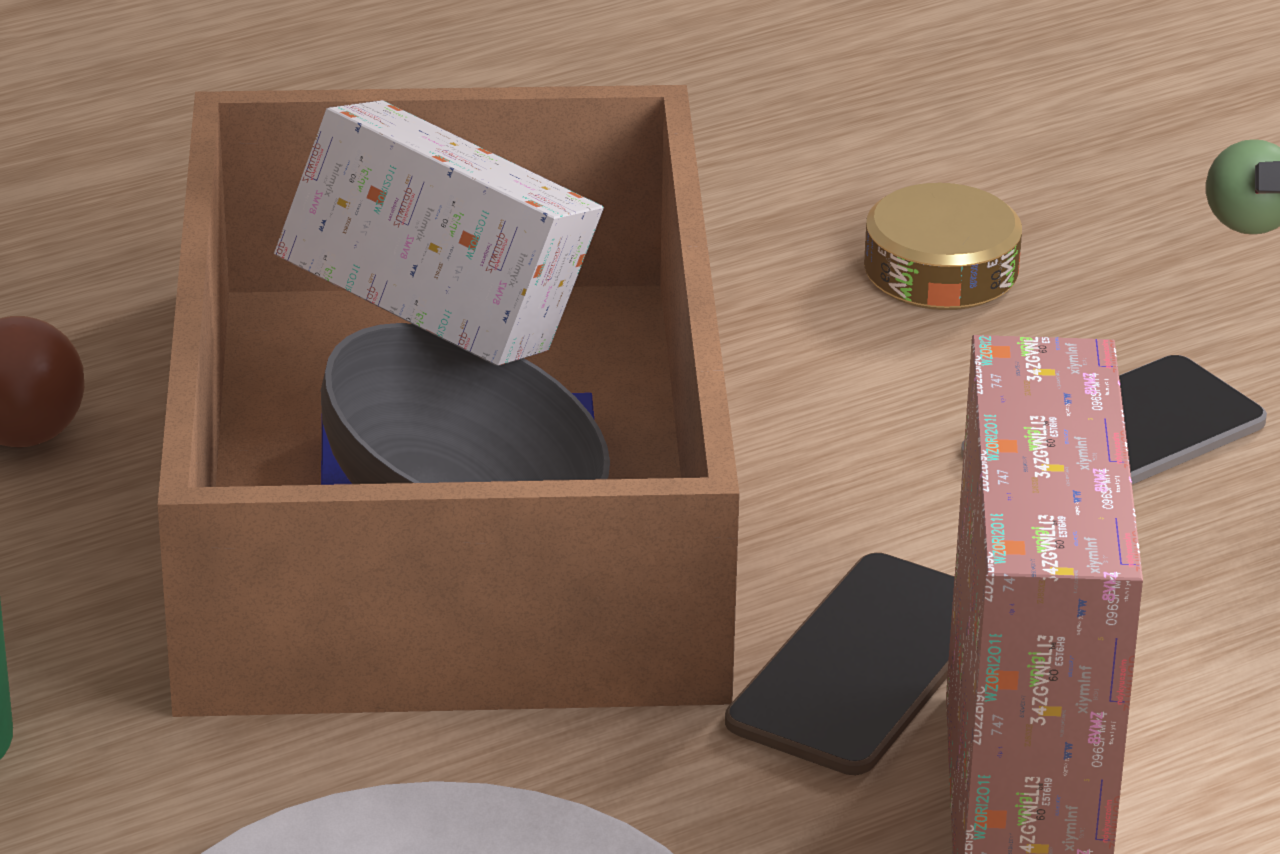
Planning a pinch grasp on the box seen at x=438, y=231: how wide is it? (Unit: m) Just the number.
0.10

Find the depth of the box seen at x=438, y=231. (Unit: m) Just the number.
1.87

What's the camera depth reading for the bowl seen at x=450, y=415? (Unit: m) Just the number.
1.90

